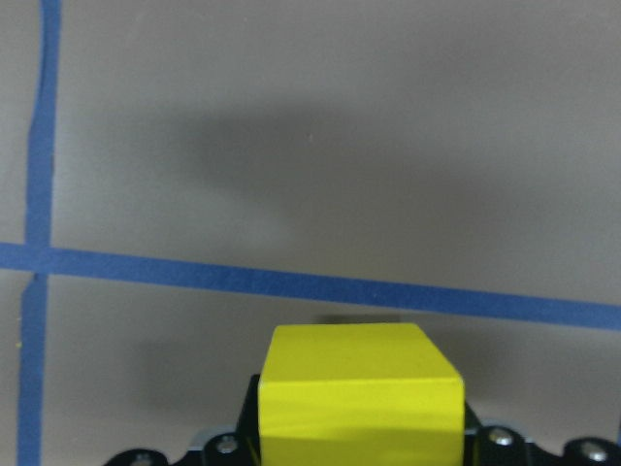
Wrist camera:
The spot at pixel (234,231) appears at a camera distance of 172 millimeters.
As far as I can tell, the spot at pixel (272,151) is 170 millimeters from the camera.
Between the spot at pixel (576,41) and the spot at pixel (234,231), the distance is 146 millimeters.
The spot at pixel (75,247) appears at a camera distance of 172 millimeters.
